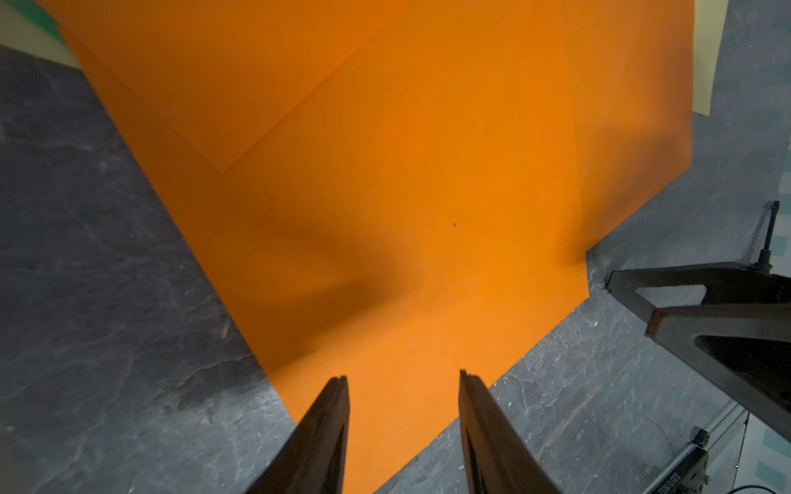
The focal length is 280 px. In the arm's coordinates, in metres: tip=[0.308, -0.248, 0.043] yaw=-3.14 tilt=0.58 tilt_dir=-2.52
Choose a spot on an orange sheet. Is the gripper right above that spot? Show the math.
Orange sheet: pixel (383, 239)
Going straight down, the gripper lands at: (366, 352)
Offset right in the image: about 0.008 m
Offset up in the image: about 0.047 m
Image right, in the arm's axes = (cos(yaw), sin(yaw)) = (cos(-3.14), sin(-3.14)) = (-1.000, -0.002)
Image up, in the arm's axes = (-sin(yaw), cos(yaw)) = (0.002, -1.000)
Move = offset right * image right + offset up * image up = 0.008 * (-1.000, -0.002) + 0.047 * (0.002, -1.000) = (-0.008, -0.047) m
New position = tip + move = (0.308, -0.248) + (-0.008, -0.047) = (0.300, -0.295) m
Length of the move = sqrt((-0.008)^2 + (-0.047)^2) = 0.048 m
Lined up (within 0.02 m)? 0.048 >= 0.02, so no
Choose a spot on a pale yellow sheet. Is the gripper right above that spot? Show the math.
Pale yellow sheet: pixel (707, 17)
Going straight down, the gripper lands at: (366, 352)
Offset right in the image: about 0.283 m
Offset up in the image: about 0.193 m
Image right, in the arm's axes = (cos(yaw), sin(yaw)) = (cos(-3.14), sin(-3.14)) = (-1.000, -0.002)
Image up, in the arm's axes = (-sin(yaw), cos(yaw)) = (0.002, -1.000)
Move = offset right * image right + offset up * image up = 0.283 * (-1.000, -0.002) + 0.193 * (0.002, -1.000) = (-0.283, -0.194) m
New position = tip + move = (0.308, -0.248) + (-0.283, -0.194) = (0.025, -0.442) m
Length of the move = sqrt((-0.283)^2 + (-0.194)^2) = 0.343 m
Lined up (within 0.02 m)? 0.343 >= 0.02, so no
